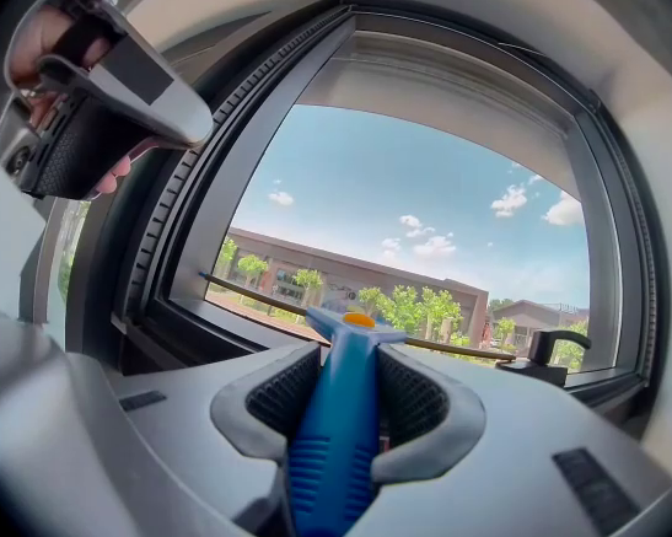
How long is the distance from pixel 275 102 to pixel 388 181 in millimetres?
261

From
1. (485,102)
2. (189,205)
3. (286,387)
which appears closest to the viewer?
(286,387)

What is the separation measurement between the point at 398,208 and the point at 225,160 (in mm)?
317

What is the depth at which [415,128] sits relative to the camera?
34.7 cm

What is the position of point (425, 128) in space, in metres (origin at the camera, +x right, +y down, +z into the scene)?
(0.214, -0.337, 0.343)

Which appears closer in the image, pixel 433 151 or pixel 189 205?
pixel 189 205

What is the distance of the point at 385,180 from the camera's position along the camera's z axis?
0.358 m

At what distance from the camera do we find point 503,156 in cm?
30.5

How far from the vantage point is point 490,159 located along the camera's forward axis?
313 millimetres

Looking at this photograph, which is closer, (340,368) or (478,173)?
(340,368)

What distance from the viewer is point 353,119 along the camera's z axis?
0.369 metres

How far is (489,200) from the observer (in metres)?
0.319

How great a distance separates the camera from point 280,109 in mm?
211

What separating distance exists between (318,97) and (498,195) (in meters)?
0.519

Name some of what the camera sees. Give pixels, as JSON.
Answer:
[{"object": "blade", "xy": [453, 349]}, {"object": "window handle", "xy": [541, 347]}]

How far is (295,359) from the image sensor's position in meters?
0.082

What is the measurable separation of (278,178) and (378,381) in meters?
0.419

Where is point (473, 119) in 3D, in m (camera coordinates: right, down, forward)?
(0.354, -0.382, 0.315)
